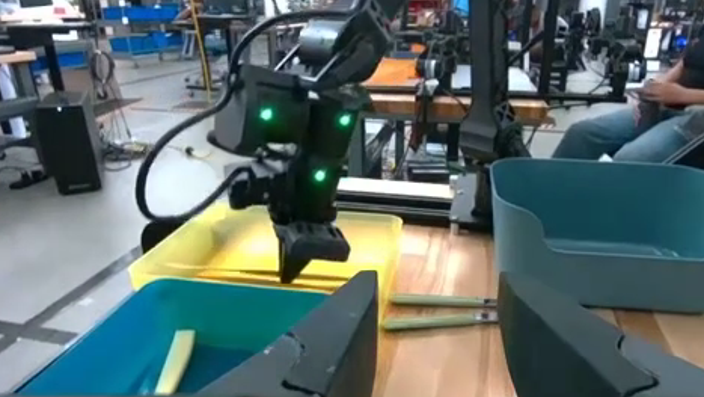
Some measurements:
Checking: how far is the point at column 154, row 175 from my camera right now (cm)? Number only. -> 365.1
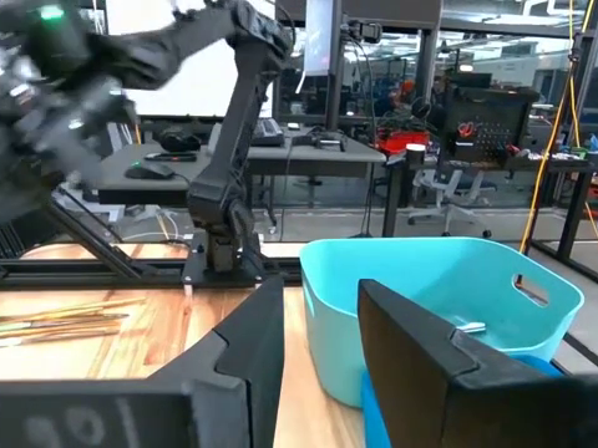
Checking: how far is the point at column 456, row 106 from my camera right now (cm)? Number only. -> 209.6
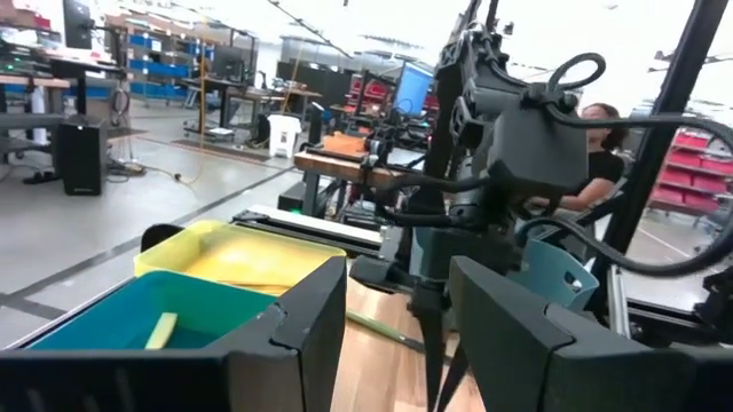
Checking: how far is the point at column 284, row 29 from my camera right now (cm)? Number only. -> 524.2
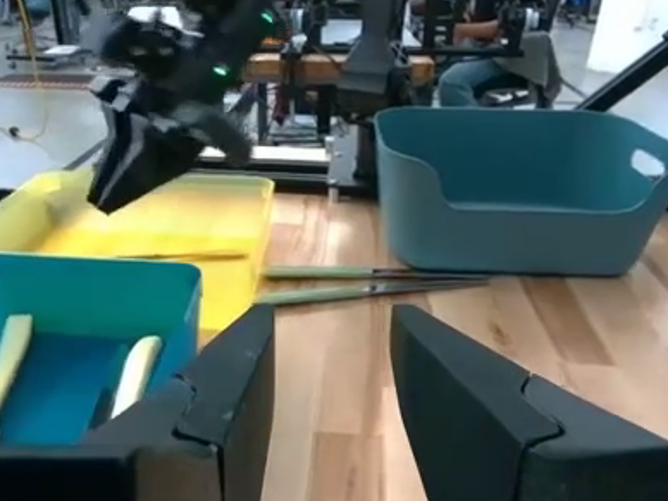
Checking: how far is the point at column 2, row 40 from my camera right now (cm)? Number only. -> 529.8
